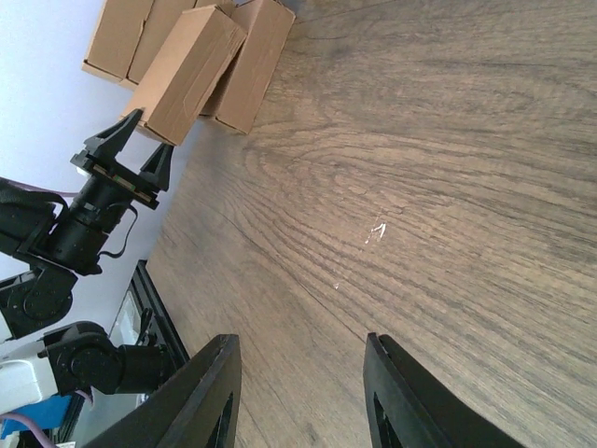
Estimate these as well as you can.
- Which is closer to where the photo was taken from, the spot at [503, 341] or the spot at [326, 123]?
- The spot at [503, 341]
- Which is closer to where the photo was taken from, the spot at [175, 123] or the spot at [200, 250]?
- The spot at [175, 123]
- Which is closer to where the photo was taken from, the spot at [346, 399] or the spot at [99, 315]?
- The spot at [346, 399]
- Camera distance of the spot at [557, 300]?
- 19 cm
